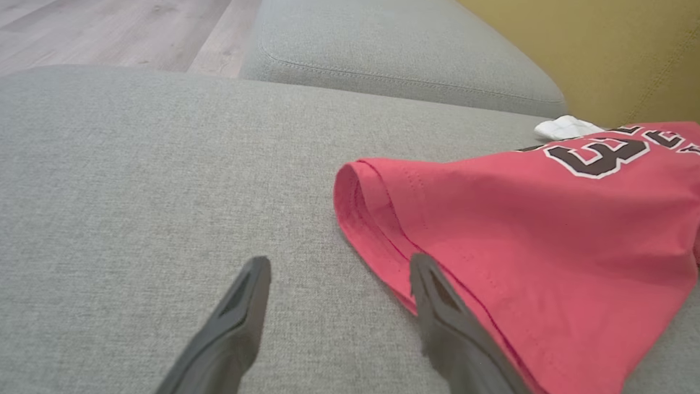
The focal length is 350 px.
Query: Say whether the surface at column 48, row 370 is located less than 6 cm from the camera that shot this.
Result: No.
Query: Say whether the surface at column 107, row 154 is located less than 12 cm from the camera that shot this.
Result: No.
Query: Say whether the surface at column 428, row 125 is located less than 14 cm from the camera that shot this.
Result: No.
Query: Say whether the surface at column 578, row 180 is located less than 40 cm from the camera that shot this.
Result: Yes.
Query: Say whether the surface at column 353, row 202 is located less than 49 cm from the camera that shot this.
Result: Yes.
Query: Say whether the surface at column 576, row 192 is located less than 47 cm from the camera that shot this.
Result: Yes.
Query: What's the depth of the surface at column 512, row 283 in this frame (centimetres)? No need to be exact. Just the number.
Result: 18
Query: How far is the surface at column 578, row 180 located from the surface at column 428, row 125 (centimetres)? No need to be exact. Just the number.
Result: 15
